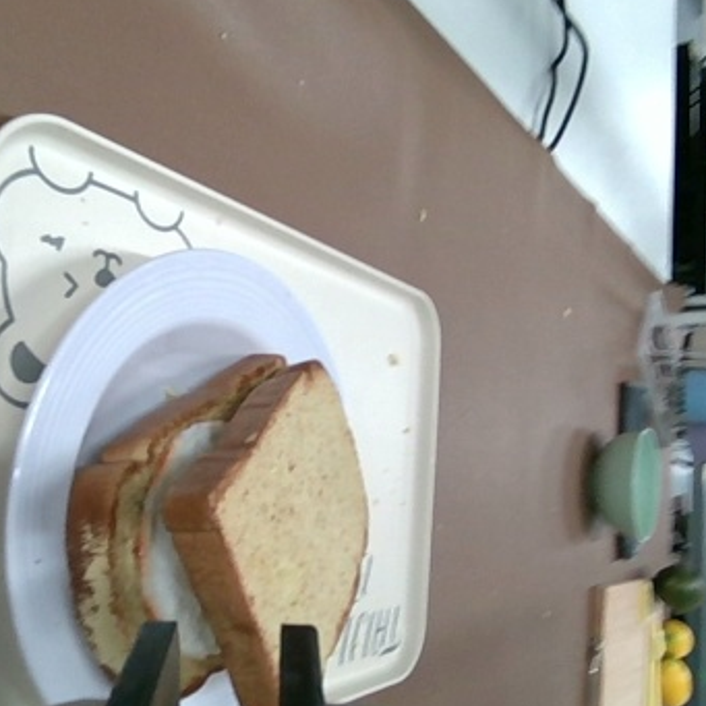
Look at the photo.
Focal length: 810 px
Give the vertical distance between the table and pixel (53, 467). Its height is 35 mm.
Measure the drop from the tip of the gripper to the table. The drop is 158 mm.
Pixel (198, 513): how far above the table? Its height is 87 mm.
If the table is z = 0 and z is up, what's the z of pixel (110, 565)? It's 49 mm up.
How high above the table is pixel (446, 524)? It's 0 mm up.
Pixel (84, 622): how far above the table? It's 37 mm up.
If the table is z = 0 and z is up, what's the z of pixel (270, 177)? Its height is 0 mm.
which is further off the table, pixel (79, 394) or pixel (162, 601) Pixel (162, 601) is higher.
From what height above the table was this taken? It's 263 mm up.
